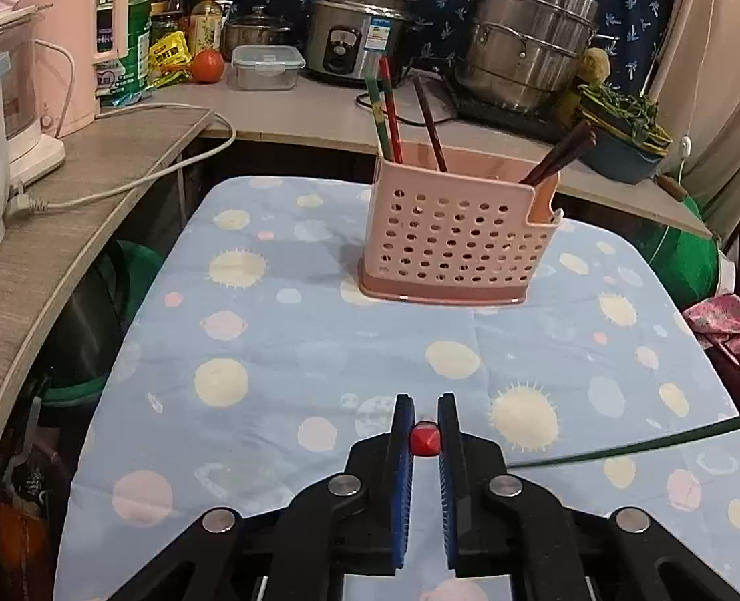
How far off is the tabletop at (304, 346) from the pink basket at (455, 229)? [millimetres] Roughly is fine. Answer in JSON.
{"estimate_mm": 170}
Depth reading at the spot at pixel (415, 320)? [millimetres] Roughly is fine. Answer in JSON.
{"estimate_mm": 396}
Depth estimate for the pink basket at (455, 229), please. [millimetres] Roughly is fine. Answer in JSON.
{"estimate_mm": 363}
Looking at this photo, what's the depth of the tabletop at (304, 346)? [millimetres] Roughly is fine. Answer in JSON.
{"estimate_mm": 355}
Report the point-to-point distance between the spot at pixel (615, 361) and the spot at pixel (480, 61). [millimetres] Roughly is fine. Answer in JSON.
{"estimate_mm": 669}
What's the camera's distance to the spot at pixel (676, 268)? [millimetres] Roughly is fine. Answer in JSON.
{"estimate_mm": 850}
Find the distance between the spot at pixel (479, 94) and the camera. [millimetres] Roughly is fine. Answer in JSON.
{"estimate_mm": 778}
